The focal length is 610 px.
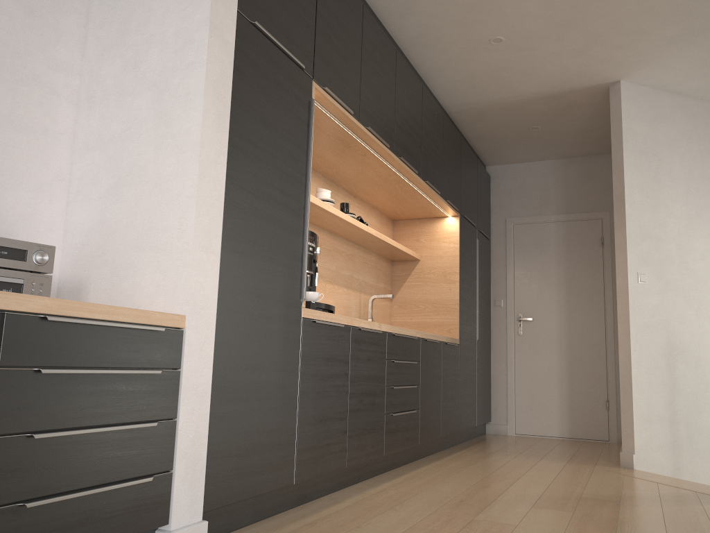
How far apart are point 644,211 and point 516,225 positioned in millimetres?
1886

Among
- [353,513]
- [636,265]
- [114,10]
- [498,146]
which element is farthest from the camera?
[498,146]

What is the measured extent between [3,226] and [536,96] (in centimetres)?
390

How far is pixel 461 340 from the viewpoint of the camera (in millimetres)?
5061

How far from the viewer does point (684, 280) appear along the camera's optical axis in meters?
4.39

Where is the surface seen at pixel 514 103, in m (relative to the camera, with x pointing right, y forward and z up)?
(1.27, 4.88, 1.29)

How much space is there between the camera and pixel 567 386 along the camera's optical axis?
574 centimetres

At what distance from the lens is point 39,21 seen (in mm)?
2201

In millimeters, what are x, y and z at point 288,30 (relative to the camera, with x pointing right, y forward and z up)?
(-286, 2631, 1007)

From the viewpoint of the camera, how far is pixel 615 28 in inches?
148

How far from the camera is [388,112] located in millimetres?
3708

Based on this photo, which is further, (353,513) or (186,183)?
(353,513)

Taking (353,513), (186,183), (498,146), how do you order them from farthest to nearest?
(498,146)
(353,513)
(186,183)

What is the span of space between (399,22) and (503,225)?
2.95m

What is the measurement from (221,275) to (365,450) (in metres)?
1.51

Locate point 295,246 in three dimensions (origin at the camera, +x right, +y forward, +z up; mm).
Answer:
(-255, 2619, 87)

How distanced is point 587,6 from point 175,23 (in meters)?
2.49

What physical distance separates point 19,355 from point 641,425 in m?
3.85

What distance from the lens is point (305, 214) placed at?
271 cm

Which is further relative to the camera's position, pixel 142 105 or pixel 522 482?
pixel 522 482

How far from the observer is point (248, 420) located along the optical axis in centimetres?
226

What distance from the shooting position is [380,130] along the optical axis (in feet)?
11.7

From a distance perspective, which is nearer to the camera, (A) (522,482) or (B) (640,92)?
(A) (522,482)
